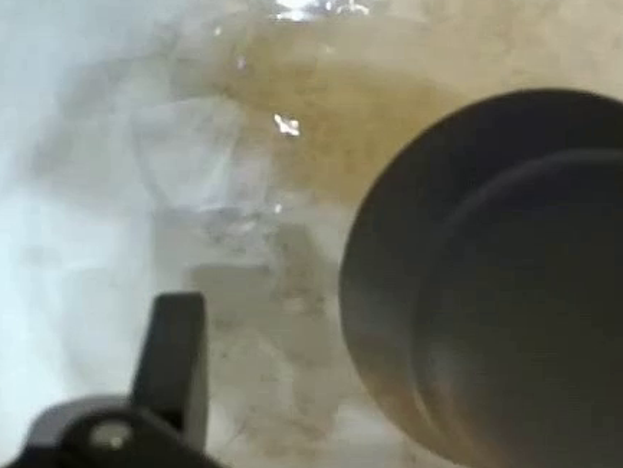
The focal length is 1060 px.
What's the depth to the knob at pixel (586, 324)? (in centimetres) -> 14.8 cm.
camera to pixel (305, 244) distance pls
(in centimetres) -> 26.3 cm.
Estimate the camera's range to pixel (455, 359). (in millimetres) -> 149 mm.
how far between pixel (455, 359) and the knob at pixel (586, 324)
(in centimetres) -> 1.9 cm.
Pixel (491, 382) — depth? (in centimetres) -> 14.9 cm.
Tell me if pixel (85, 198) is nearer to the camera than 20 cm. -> Nope.
